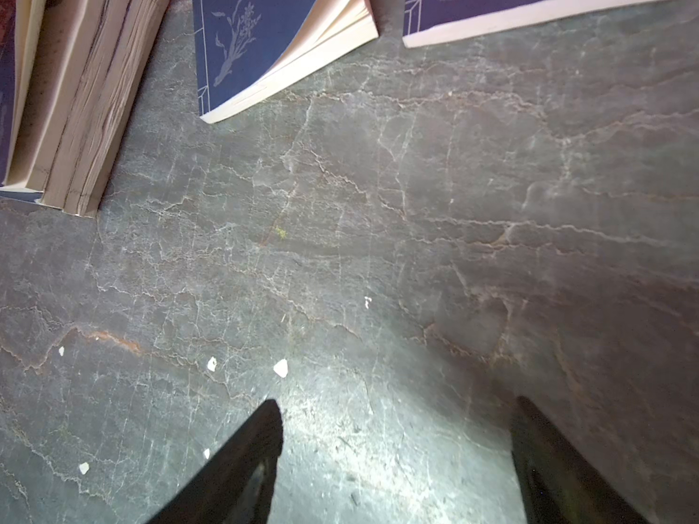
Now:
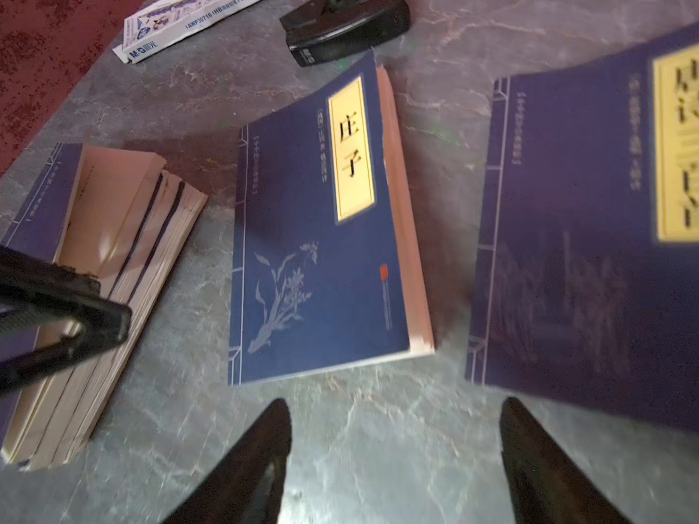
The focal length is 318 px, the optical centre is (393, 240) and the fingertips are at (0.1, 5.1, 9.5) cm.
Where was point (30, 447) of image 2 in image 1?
[39, 180]
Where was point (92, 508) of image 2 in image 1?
[107, 253]
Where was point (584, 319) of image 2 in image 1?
out of view
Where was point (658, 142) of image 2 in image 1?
out of view
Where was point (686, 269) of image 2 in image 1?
out of view
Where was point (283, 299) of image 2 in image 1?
[239, 34]
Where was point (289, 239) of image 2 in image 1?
out of view
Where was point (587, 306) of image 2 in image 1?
out of view
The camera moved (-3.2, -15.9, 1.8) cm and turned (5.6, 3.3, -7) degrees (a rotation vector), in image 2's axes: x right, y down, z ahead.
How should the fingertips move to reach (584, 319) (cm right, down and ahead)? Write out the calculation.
In image 1: out of view, so can't triangulate
Depth by eye ≈ 16.5 cm
Right of the camera ≈ 9.9 cm
Down from the camera ≈ 3.8 cm
From the fingertips = (right, down, depth) - fingertips = (9.9, 3.8, 16.5) - (0.1, 5.1, 9.5) = (9.8, -1.3, 7.0) cm
Is that point where the fingertips would close? no
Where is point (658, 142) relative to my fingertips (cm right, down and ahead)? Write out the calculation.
In image 1: out of view, so can't triangulate
Depth by eye ≈ 16.7 cm
Right of the camera ≈ 14.0 cm
Down from the camera ≈ -4.8 cm
From the fingertips = (right, down, depth) - fingertips = (14.0, -4.8, 16.7) - (0.1, 5.1, 9.5) = (13.9, -9.9, 7.2) cm
Is that point where the fingertips would close? no
